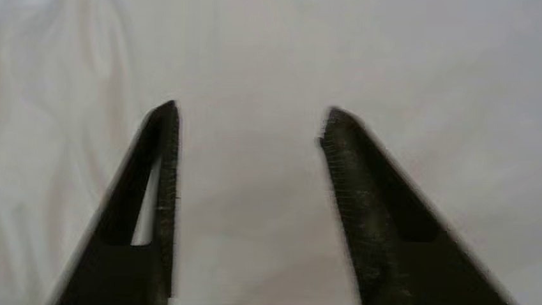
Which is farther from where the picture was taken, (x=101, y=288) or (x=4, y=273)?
(x=4, y=273)

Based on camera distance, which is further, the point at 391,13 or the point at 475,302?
the point at 391,13

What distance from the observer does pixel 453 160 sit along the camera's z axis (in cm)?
24.4

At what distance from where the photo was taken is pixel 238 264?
0.733ft

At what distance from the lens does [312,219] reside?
0.233m

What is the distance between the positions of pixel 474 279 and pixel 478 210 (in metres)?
0.202

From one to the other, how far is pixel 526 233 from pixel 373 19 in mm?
185

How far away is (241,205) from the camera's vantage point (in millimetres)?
223

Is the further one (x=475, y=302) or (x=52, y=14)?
(x=52, y=14)

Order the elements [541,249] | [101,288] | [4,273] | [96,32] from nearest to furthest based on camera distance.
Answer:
[101,288]
[4,273]
[96,32]
[541,249]

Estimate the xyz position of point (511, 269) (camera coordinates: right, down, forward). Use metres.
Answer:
(0.177, 0.087, 0.330)

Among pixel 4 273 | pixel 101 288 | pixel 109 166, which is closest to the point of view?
pixel 101 288

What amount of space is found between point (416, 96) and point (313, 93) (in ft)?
0.189

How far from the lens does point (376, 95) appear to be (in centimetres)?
23.4

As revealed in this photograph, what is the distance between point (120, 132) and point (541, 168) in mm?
252

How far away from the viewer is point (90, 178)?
21.1 centimetres

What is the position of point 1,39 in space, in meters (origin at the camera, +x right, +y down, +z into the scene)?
(-0.184, -0.077, 0.258)

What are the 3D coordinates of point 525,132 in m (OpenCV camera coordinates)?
(0.147, -0.012, 0.255)

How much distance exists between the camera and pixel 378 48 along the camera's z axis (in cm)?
24.1

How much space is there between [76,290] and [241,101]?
0.168m

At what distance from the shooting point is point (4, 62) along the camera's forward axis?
0.243 metres

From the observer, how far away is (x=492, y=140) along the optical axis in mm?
249

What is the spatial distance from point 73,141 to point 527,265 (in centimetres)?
33.7
